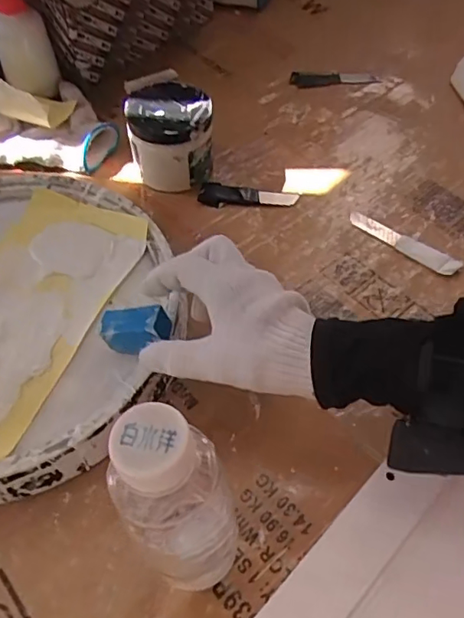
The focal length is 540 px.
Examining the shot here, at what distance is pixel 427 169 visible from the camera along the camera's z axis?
57.8cm

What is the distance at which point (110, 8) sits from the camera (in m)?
0.639

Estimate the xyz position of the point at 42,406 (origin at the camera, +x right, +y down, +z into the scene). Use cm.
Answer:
(-13.7, 7.0, 39.4)

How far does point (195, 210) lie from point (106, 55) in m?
0.271

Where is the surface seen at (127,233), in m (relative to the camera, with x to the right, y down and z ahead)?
(-0.095, -0.069, 0.495)

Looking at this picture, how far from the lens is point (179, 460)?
208 mm

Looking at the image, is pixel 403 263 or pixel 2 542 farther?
pixel 403 263

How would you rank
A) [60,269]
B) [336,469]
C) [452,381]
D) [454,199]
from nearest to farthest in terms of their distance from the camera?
[452,381], [336,469], [60,269], [454,199]

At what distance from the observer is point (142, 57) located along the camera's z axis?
718 millimetres

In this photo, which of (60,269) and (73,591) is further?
(60,269)

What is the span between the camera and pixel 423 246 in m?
0.511

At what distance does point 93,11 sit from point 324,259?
0.406m

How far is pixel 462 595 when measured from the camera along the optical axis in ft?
1.106

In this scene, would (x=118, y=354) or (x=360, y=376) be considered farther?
(x=118, y=354)

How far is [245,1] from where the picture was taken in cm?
87.0

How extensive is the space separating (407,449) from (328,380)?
0.202 feet

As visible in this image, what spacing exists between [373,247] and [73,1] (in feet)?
1.415

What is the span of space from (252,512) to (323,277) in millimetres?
221

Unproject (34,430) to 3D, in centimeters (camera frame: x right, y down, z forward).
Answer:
(-13.8, 8.5, 38.1)

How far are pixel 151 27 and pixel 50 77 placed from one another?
155 mm

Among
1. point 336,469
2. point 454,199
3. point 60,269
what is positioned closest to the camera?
point 336,469

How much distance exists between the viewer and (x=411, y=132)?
0.619 metres

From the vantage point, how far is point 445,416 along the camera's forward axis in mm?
317
